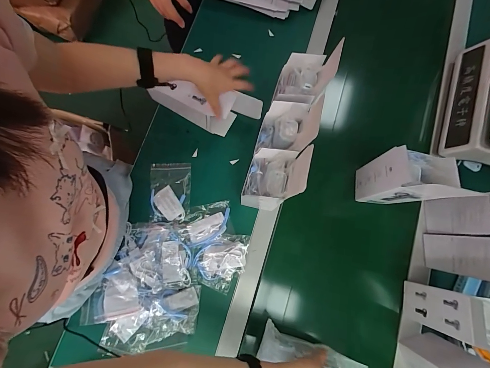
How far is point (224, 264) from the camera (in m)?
0.520
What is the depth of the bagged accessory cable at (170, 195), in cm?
56.3
